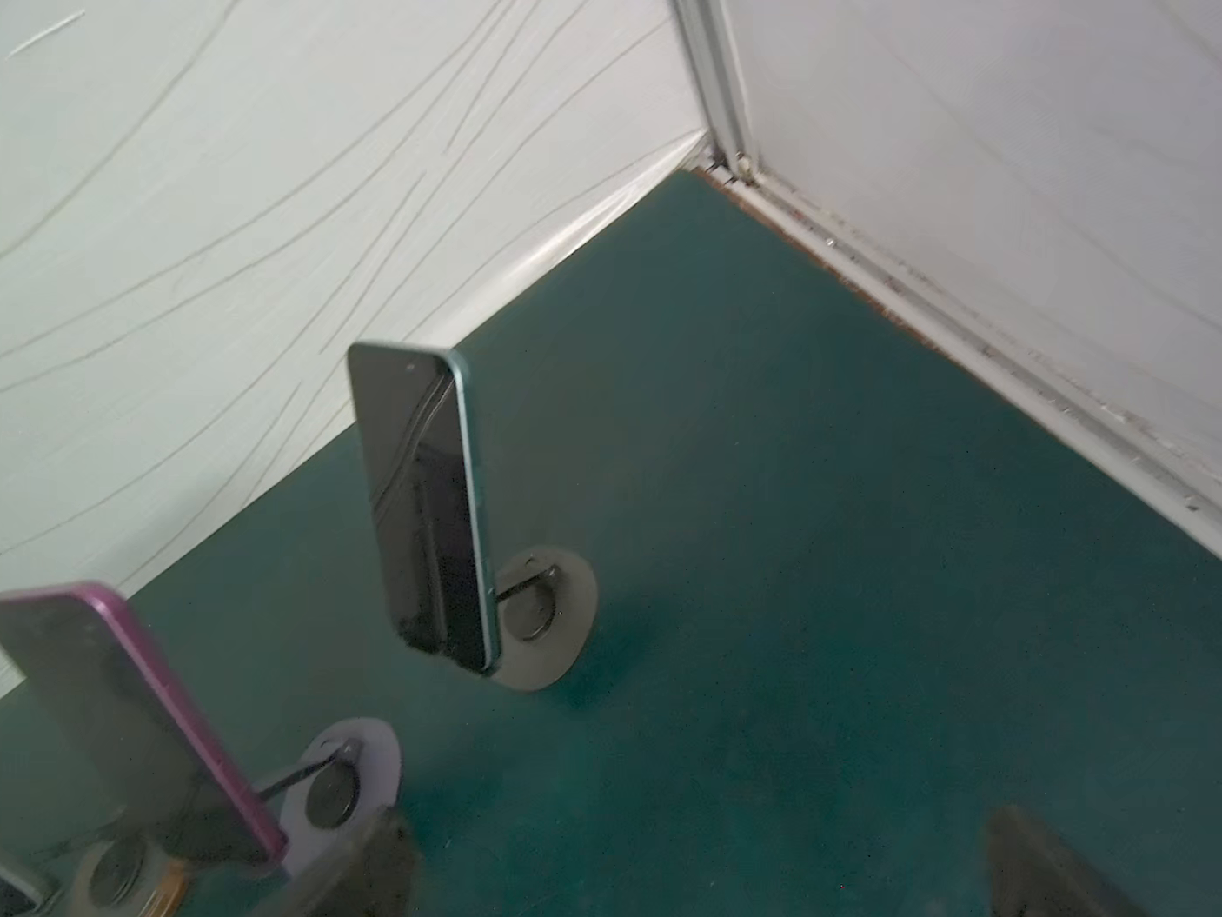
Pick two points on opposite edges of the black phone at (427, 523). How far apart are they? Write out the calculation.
Physical size ≈ 14.4 cm
Edge pixels: (402, 346), (447, 657)
Apparent size = √((447 − 402)² + (657 − 346)²) = 314 px
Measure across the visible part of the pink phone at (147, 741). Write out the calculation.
Physical size ≈ 14.5 cm
Edge pixels: (37, 589), (235, 861)
Apparent size = √((235 − 37)² + (861 − 589)²) = 336 px
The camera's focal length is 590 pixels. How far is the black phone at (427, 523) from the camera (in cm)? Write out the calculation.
Depth = focal length × physical size / apparent size = 590 × 14.4 / 314 = 27.1 cm
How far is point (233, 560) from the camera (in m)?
0.474
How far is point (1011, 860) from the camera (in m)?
0.085
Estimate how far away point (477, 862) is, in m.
0.303
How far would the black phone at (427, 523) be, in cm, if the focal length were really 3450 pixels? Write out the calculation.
Depth = focal length × physical size / apparent size = 3450 × 14.4 / 314 = 158.2 cm
